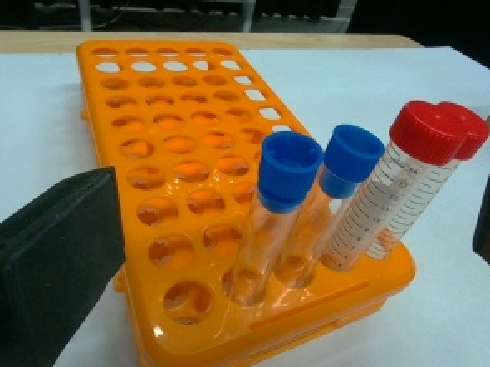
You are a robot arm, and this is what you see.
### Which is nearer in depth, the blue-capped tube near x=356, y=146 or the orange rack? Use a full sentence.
The blue-capped tube near x=356, y=146 and the orange rack differ in depth, and the closer of them is the blue-capped tube.

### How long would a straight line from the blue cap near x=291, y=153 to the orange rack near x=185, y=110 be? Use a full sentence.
The distance of the blue cap near x=291, y=153 from the orange rack near x=185, y=110 is about 5.6 inches.

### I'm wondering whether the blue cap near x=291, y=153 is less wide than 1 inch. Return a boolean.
true

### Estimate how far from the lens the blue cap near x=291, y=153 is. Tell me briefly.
The blue cap near x=291, y=153 sits 3.9 inches from the camera.

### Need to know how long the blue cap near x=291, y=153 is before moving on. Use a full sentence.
The longest visible dimension of the blue cap near x=291, y=153 is 0.9 inches.

